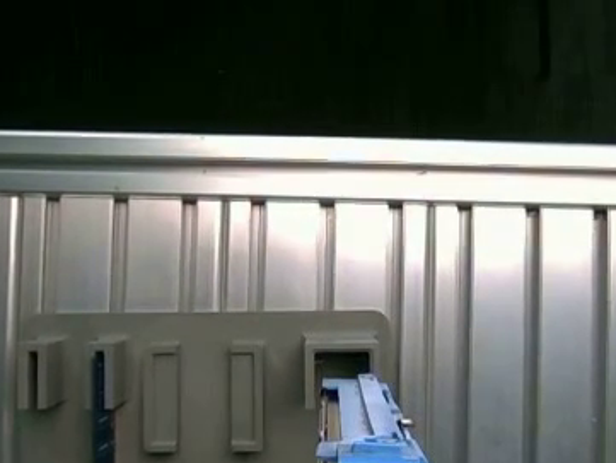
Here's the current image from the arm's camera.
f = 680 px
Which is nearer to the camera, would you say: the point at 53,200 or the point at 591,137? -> The point at 53,200
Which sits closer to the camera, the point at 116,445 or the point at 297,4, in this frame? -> The point at 116,445
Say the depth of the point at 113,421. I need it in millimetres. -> Roughly 369 mm
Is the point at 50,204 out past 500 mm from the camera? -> No
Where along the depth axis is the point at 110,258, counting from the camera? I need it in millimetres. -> Roughly 392 mm
